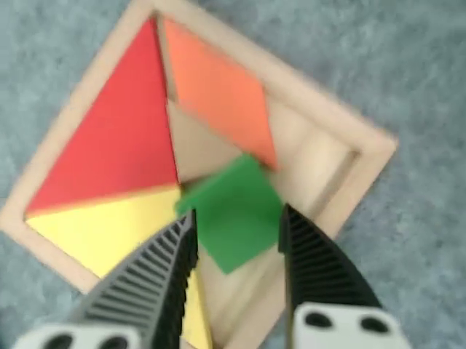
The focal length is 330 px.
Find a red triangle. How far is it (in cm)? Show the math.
Position in the image: (119, 152)
Edge pixels: (86, 114), (175, 171)
Size in the image = sqrt((175 - 86)^2 + (171 - 114)^2) = 106 px
Actual size ≈ 4.5 cm
Depth = focal length * actual size / size in the image = 330 * 4.5 / 106 = 14.0 cm
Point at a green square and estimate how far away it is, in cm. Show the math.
Position in the image: (237, 203)
Edge pixels: (211, 178), (261, 251)
Size in the image = sqrt((261 - 211)^2 + (251 - 178)^2) = 88 px
Actual size ≈ 3.5 cm
Depth = focal length * actual size / size in the image = 330 * 3.5 / 88 = 13.1 cm
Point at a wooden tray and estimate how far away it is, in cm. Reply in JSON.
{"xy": [332, 154], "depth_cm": 13.3}
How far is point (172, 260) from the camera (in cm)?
9.5
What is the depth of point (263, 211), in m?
0.13
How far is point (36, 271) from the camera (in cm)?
14.9
